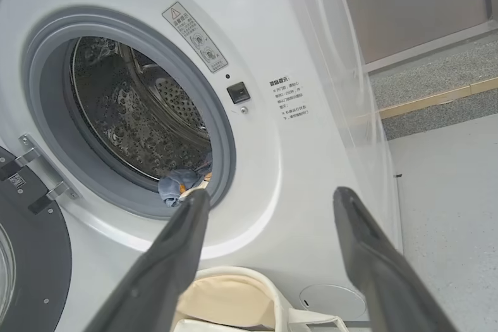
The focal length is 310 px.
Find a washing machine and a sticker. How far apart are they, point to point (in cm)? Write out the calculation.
Washing machine: pixel (205, 36), depth ≈ 34.0 cm
Sticker: pixel (179, 18), depth ≈ 33.5 cm
Offset in the image plane ≈ 3.2 cm
Depth offset = 34.0 - 33.5 = 0.5 cm
Straight-line distance = √(offset in the image plane² + depth offset²) = √(3.2² + 0.5²) = 3.2 cm
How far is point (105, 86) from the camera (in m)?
0.668
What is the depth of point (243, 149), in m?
0.414
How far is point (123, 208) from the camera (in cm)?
55.0
